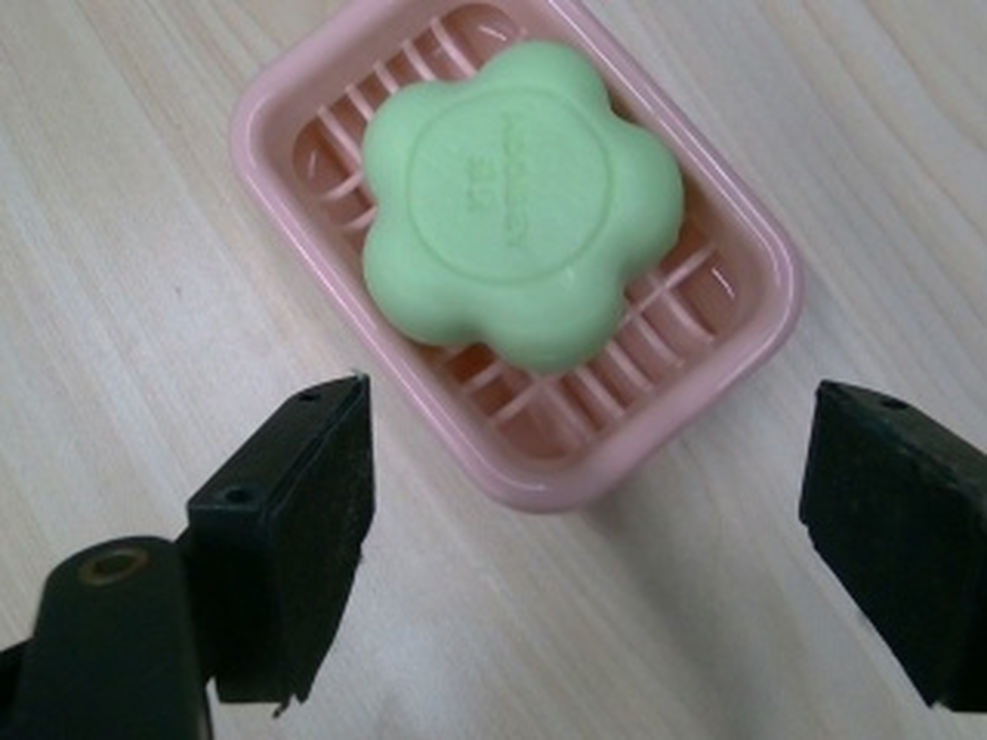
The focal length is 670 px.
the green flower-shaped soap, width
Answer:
5.7 centimetres.
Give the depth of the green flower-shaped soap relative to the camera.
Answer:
12.5 centimetres.
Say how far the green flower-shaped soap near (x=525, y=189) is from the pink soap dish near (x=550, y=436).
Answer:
5.9 centimetres.
